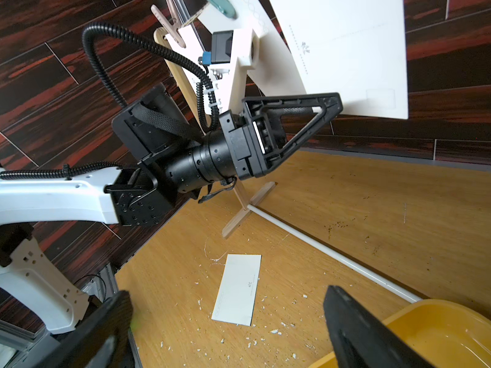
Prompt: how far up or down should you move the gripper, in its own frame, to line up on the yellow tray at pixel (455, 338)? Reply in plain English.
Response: For the arm to point straight at the yellow tray at pixel (455, 338), its up/down shift in the end effector's frame is 7.9 in down.

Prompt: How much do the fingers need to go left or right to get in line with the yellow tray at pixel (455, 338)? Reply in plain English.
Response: The lateral offset of the yellow tray at pixel (455, 338) from the gripper fingertips is 11.7 in to the right.

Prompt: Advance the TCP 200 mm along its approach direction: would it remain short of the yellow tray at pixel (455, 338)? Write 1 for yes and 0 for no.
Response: 0

